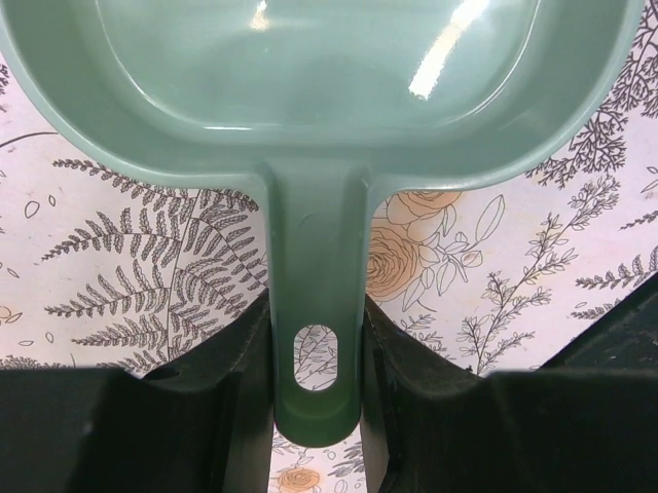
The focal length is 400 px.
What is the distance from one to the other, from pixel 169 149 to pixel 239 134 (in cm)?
2.4

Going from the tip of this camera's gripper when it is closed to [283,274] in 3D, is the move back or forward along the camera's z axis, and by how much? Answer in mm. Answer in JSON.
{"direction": "back", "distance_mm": 42}

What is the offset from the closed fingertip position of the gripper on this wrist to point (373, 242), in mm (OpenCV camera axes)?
(22, -21, 10)

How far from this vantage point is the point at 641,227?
0.525 ft

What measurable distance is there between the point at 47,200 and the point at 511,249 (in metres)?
0.178

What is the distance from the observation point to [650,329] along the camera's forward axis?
0.198m

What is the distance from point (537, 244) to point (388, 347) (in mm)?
105

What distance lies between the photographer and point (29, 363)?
18.9 cm

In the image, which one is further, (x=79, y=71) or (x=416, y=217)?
(x=416, y=217)

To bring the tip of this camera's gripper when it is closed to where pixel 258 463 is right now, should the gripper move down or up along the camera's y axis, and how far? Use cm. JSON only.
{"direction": "down", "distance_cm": 4.0}

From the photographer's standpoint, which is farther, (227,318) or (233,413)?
(227,318)

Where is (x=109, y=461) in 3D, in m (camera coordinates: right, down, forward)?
(-0.021, 0.021, 0.040)

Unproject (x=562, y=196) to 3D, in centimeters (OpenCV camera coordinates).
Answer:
(9.1, -2.0, 15.1)

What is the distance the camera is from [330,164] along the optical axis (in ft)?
0.326

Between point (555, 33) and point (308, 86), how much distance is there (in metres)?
0.069

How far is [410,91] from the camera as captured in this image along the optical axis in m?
0.122

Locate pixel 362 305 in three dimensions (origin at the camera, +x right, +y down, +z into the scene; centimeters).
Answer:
(1.2, 1.6, 11.5)

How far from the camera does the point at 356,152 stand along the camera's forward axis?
11.3cm

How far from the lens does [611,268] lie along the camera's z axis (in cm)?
17.1

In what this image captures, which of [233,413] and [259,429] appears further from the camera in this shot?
[259,429]

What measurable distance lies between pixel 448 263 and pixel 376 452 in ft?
0.291

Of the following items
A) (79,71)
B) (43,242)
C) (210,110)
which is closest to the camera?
(79,71)

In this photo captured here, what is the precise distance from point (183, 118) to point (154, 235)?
0.051 meters

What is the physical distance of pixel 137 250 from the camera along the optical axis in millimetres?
156

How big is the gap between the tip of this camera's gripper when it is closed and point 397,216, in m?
0.043

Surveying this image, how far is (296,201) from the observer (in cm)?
10.0

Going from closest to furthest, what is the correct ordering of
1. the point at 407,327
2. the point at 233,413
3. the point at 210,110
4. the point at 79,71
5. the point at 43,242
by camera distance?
the point at 233,413, the point at 79,71, the point at 210,110, the point at 43,242, the point at 407,327
